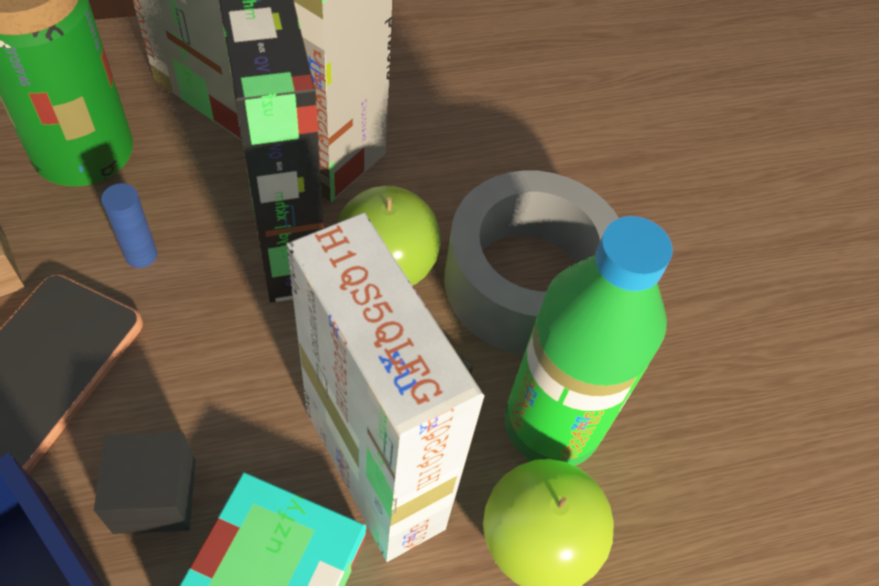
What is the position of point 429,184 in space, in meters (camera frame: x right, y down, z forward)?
(-0.007, -0.077, 0.610)

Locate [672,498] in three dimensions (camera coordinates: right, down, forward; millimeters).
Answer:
(136, 120, 500)

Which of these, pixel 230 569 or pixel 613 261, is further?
pixel 230 569

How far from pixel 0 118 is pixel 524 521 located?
46.4 cm

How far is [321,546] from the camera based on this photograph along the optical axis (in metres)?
0.441

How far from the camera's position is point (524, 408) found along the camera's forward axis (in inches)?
18.57

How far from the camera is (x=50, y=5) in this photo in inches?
18.48

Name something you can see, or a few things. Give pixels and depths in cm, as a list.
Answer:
- bottle [591,344]: 39.1 cm
- box [381,383]: 33.1 cm

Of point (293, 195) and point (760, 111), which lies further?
point (760, 111)

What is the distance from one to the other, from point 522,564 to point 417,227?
0.204 m

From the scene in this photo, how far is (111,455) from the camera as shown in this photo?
1.461 feet

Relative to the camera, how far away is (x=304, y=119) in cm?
41.7

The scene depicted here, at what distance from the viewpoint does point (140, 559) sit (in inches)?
18.03

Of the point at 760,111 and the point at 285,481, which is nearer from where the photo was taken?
the point at 285,481

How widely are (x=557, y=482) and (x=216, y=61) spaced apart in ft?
1.136

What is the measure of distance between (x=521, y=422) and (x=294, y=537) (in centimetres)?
13.8

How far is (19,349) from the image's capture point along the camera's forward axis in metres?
0.508

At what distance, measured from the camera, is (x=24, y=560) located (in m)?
0.450
